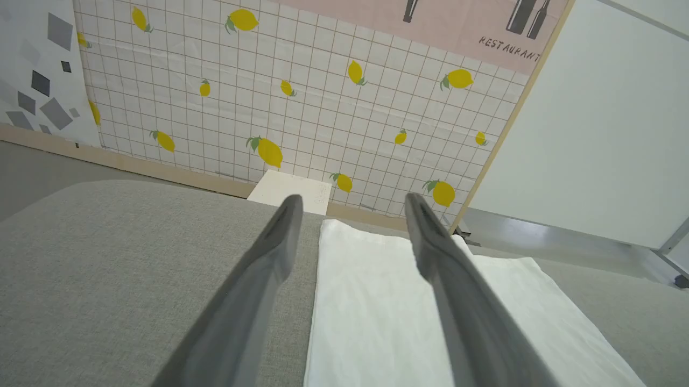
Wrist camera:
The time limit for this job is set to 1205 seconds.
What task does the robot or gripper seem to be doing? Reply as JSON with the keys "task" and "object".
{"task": "handling or folding fabric", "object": "white cloth"}
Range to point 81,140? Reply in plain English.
I'd say 88 cm.
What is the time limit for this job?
The time limit for this job is 1205 seconds.
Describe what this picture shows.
Two dark gripper fingers reach over white fabric lying on a grey surface, with a lemon-patterned grid backdrop and a plain white panel behind it.
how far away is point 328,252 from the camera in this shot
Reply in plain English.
The camera is 31 cm from point 328,252.
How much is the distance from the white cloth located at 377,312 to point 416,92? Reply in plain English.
Estimated: 66 cm.
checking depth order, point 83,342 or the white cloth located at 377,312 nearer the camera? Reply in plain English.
Looks like point 83,342.
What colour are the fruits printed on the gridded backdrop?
Yellow
